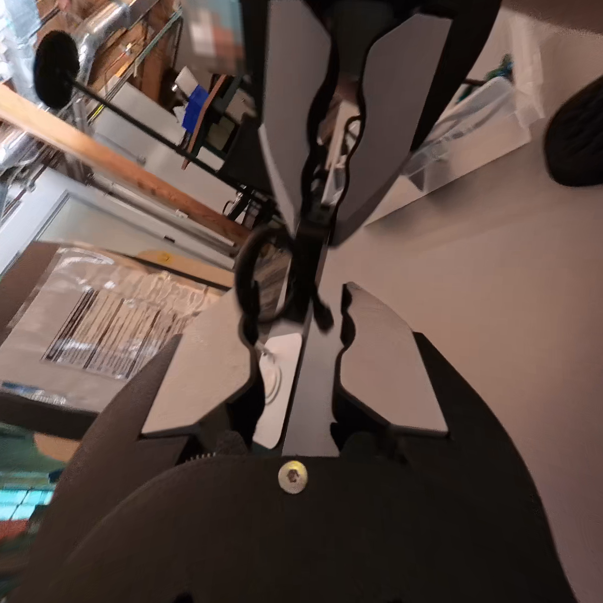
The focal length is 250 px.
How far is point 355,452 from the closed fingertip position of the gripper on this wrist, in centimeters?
9.8

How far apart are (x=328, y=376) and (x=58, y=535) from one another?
1.302ft

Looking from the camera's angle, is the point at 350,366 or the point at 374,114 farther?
the point at 374,114

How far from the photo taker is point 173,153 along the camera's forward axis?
485.9 cm

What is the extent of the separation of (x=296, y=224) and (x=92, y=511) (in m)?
0.120

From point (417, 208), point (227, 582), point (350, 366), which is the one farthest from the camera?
point (417, 208)

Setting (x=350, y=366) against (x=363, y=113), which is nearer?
(x=350, y=366)

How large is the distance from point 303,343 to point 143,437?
18.51 inches

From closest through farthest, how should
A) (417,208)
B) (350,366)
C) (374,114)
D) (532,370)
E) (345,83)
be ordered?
1. (350,366)
2. (374,114)
3. (345,83)
4. (532,370)
5. (417,208)

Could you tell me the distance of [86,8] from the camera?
130.66 inches

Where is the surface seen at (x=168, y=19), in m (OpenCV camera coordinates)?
(-2.522, -5.357, 4.797)

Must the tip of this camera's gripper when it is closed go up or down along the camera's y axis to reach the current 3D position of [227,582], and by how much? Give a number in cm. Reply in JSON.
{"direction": "down", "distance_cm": 5.2}

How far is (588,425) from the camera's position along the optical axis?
0.604 ft

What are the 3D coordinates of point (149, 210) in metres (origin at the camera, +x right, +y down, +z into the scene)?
(-2.591, -1.546, 4.317)

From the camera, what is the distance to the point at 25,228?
2974 millimetres

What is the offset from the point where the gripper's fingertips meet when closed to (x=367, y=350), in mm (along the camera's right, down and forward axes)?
(23, 25, -60)

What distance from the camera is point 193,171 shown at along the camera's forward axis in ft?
16.173

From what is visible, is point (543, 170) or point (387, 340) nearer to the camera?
point (387, 340)

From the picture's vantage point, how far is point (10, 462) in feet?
15.324

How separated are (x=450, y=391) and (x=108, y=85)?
6.332 meters

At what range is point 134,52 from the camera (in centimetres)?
422.6

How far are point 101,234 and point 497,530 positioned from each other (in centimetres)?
450.7

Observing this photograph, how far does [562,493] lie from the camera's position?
0.181 meters

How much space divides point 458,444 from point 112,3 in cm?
542.4

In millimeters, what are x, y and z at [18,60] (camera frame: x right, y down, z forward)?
(-2397, -2041, 2139)

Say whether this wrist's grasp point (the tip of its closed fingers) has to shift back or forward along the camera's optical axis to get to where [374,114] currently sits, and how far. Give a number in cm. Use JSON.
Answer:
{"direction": "back", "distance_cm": 4.1}

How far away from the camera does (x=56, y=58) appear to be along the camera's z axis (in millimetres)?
1367
